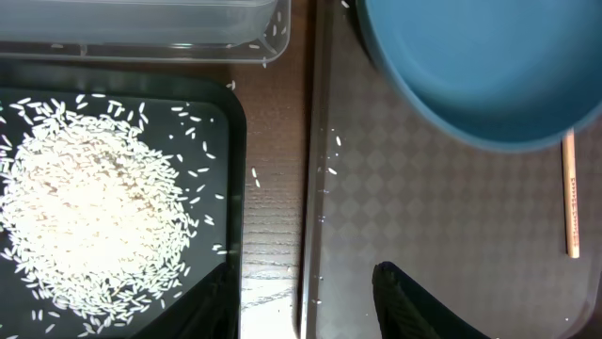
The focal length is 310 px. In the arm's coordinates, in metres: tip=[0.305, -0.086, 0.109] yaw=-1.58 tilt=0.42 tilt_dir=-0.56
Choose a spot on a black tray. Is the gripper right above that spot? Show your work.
Black tray: at (40, 81)
Where the gripper would land: (262, 201)
Offset right in the image ~ -0.126 m
Offset up in the image ~ 0.075 m
Image right, in the arm's axes = (cos(yaw), sin(yaw)) = (cos(-1.58), sin(-1.58)) = (-0.009, -1.000)
Image up, in the arm's axes = (-sin(yaw), cos(yaw)) = (1.000, -0.009)
Move = offset right * image right + offset up * image up = -0.126 * (-0.009, -1.000) + 0.075 * (1.000, -0.009) = (0.076, 0.125) m
New position = tip + move = (0.305, -0.086) + (0.076, 0.125) = (0.381, 0.039) m
Length of the move = sqrt(0.076**2 + 0.125**2) = 0.146 m
Lined up (within 0.02 m)? 0.146 >= 0.02, so no
